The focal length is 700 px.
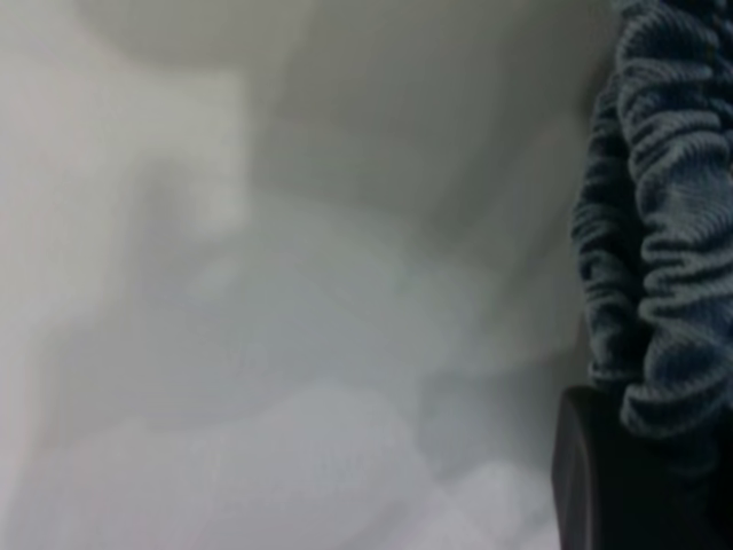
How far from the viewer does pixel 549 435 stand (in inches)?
6.76

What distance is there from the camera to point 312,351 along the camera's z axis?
0.155 m

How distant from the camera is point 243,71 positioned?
0.136 m

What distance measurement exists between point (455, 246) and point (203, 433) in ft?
0.228

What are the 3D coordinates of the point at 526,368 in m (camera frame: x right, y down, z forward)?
(0.036, 0.020, 0.165)

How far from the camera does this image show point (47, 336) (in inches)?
5.68

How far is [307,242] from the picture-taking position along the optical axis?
0.148m

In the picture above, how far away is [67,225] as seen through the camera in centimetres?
13.9

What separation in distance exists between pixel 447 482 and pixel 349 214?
71 millimetres

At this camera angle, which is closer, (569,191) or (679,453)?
(679,453)

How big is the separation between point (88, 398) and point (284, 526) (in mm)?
54

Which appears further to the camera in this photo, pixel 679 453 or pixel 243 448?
pixel 243 448

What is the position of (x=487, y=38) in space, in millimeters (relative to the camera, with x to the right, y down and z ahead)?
(23, -49, 142)

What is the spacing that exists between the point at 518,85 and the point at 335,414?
0.082 m

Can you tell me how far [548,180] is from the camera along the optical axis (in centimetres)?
15.3

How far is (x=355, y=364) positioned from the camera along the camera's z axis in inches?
6.21

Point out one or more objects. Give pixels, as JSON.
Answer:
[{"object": "gathered waistband", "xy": [665, 228]}]
